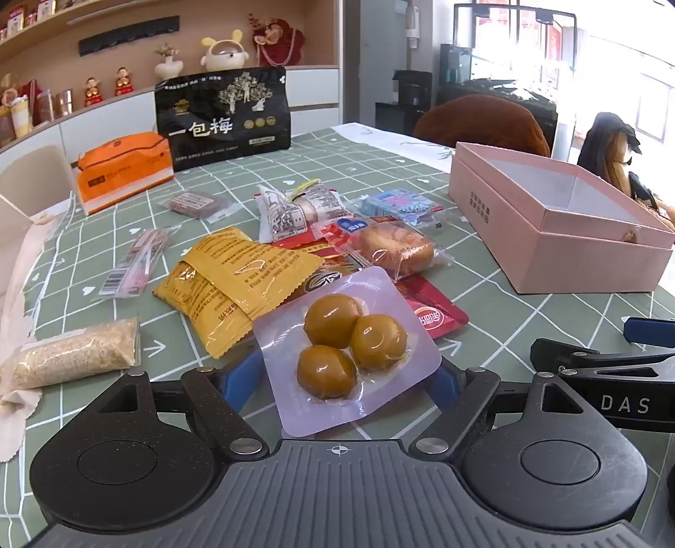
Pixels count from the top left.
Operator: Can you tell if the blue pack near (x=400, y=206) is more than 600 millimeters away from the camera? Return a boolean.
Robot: false
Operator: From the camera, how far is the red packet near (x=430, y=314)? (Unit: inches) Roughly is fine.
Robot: roughly 7 inches
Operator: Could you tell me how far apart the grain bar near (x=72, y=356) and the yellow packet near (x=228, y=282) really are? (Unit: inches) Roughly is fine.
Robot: roughly 4 inches
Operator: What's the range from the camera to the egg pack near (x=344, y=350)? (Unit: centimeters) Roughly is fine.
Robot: roughly 14 centimeters
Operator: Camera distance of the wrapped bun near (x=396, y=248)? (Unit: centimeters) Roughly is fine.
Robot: roughly 21 centimeters
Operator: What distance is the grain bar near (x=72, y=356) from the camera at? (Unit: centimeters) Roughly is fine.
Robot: roughly 13 centimeters
